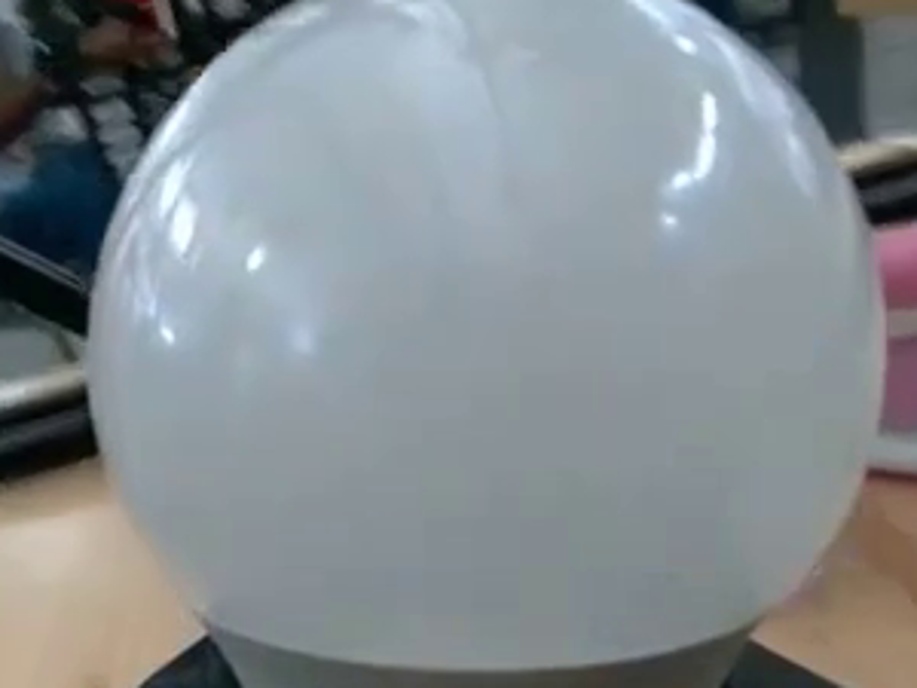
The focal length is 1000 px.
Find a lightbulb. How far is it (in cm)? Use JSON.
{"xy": [484, 389], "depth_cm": 5.7}
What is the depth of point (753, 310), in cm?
5.9
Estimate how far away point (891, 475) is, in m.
0.287
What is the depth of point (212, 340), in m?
0.061
